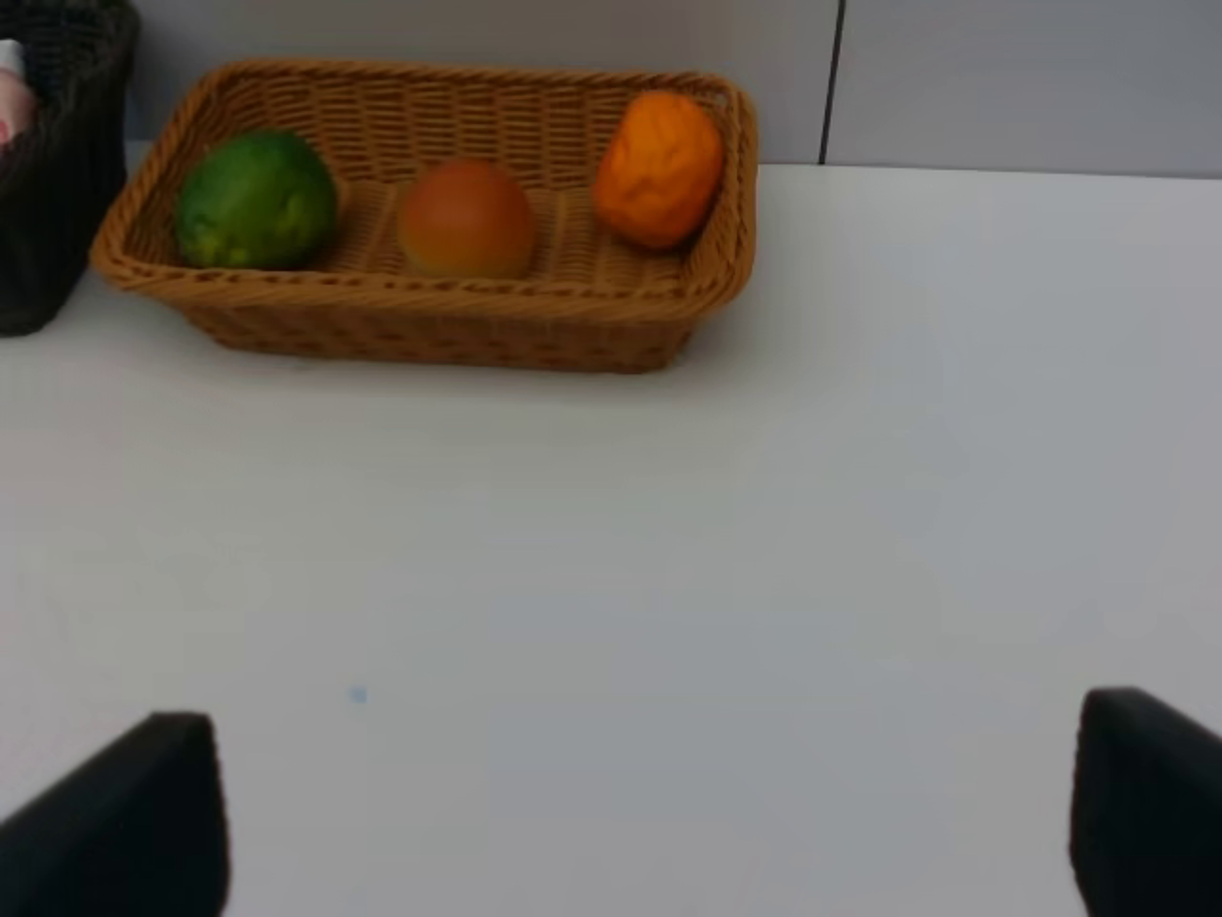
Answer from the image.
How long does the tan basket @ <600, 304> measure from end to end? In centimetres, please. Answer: approximately 30.0 centimeters
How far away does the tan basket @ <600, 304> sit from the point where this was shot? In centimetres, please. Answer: approximately 49.3 centimeters
